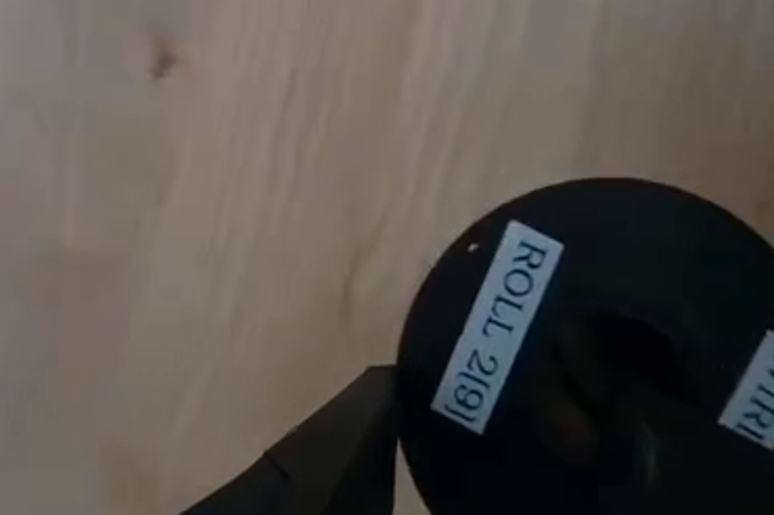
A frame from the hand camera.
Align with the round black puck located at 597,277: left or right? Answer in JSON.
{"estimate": "right"}
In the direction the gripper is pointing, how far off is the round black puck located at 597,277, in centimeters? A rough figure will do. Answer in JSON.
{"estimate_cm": 1}
